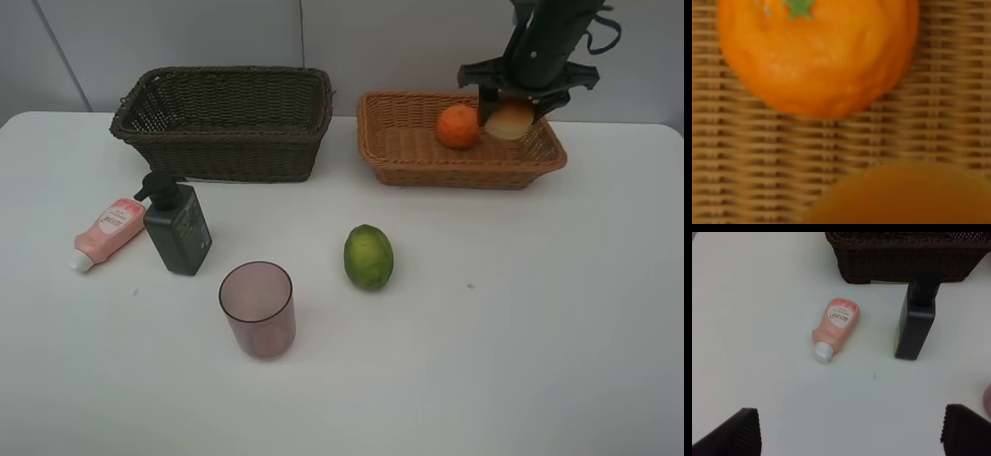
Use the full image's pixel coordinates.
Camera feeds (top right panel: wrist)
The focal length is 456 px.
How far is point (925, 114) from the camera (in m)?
0.21
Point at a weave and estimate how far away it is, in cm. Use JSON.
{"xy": [984, 97], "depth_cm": 21.2}
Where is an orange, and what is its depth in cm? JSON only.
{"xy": [819, 27], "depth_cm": 15.7}
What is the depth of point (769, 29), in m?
0.15
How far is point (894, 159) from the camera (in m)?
0.21
